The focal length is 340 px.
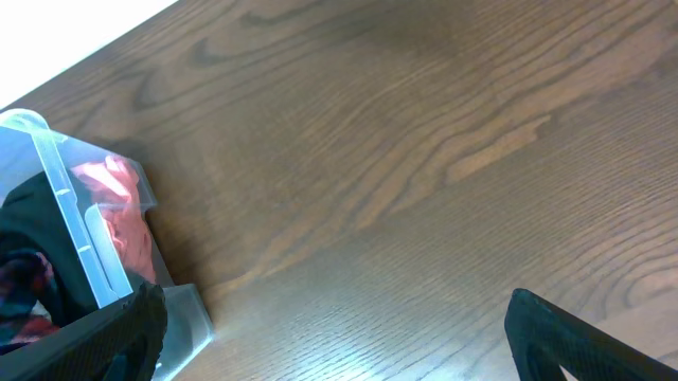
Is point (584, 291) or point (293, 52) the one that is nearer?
point (584, 291)

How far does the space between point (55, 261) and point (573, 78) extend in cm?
52.0

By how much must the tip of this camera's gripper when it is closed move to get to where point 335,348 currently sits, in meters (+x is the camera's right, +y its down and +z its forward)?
(0.000, 0.133, 0.264)

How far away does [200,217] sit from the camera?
1.294 ft

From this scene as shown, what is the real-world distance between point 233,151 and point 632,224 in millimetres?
414

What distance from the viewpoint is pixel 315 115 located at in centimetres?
38.1

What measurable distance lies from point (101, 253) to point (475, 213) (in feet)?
1.124

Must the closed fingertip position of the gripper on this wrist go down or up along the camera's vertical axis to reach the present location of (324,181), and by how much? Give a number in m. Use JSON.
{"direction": "up", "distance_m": 0.043}

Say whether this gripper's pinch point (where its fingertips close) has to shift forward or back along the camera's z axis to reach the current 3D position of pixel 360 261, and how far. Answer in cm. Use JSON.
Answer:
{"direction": "forward", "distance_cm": 26.7}

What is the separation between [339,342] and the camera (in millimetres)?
359

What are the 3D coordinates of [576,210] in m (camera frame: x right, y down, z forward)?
(0.236, 0.021, 0.333)

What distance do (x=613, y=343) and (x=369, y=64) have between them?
1.158 feet

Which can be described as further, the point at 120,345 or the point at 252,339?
the point at 252,339

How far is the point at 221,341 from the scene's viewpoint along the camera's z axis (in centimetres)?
38.0

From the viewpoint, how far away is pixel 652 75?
1.089ft

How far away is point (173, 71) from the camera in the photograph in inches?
16.30

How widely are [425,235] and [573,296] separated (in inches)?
5.92

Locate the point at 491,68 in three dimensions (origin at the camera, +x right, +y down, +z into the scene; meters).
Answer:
(0.161, -0.126, 0.356)

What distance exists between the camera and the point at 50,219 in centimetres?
31.5

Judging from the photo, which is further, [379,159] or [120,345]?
[379,159]

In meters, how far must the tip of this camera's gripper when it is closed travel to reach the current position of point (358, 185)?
0.277

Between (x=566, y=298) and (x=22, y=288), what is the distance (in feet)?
1.613

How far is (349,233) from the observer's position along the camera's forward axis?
366 mm

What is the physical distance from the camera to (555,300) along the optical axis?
330 mm

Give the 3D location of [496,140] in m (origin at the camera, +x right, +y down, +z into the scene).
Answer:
(0.164, -0.050, 0.350)
